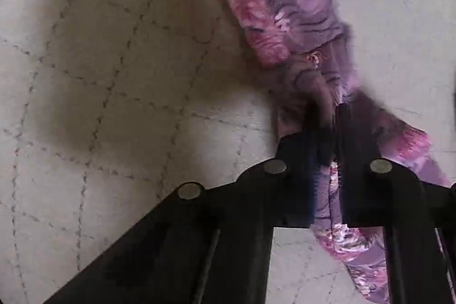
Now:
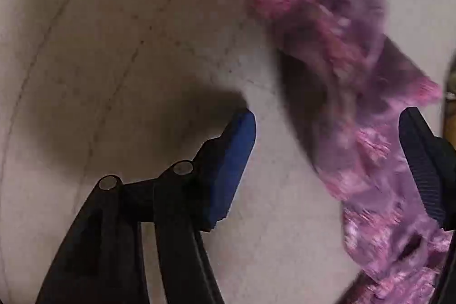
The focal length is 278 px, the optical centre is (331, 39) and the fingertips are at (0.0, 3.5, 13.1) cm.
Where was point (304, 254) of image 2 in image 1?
out of view
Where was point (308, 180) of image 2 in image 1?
[303, 255]
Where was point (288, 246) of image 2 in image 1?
out of view
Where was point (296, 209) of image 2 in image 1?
[296, 278]
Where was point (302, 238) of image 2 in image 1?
[309, 296]
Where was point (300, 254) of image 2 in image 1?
out of view
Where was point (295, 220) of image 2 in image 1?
[297, 285]
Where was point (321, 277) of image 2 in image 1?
out of view
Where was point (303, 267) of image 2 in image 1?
out of view
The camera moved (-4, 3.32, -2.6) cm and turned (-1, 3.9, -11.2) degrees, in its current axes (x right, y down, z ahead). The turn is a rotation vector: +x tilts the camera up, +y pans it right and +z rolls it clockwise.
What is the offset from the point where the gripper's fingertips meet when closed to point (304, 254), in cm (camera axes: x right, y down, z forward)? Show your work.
Match in image 1: out of view, so can't triangulate
Depth ≈ 15.7 cm
Right of the camera ≈ -2.0 cm
Down from the camera ≈ 15.6 cm
From the fingertips = (right, down, depth) - fingertips = (-2.0, 15.6, 15.7) - (0.0, 3.5, 13.1) = (-2.0, 12.1, 2.6) cm
Would closing now pinch that exact spot? no
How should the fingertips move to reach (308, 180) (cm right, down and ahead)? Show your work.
Match in image 1: (303, 255)
Lens distortion: too large to triangulate
Depth ≈ 16.1 cm
Right of the camera ≈ -1.5 cm
Down from the camera ≈ 9.0 cm
From the fingertips = (right, down, depth) - fingertips = (-1.5, 9.0, 16.1) - (0.0, 3.5, 13.1) = (-1.5, 5.5, 3.0) cm
Would closing now pinch that exact spot? no
